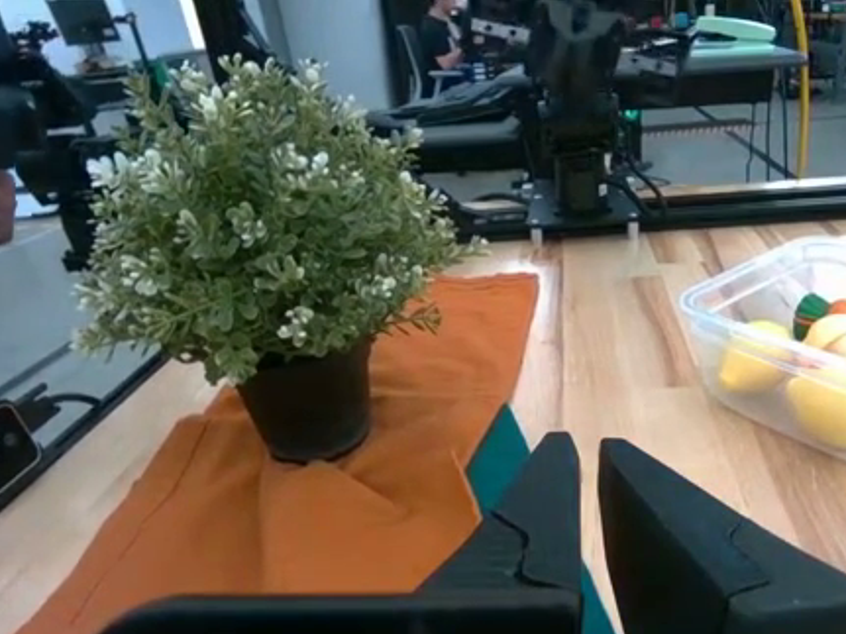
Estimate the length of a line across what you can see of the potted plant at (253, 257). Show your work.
Actual size ≈ 13.8 cm
Edge pixels: (196, 360), (341, 101)
Size in pixels = √((341 − 196)² + (360 − 101)²) = 297 px
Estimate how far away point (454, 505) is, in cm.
32.8
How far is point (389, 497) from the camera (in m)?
0.338
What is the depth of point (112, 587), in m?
0.304
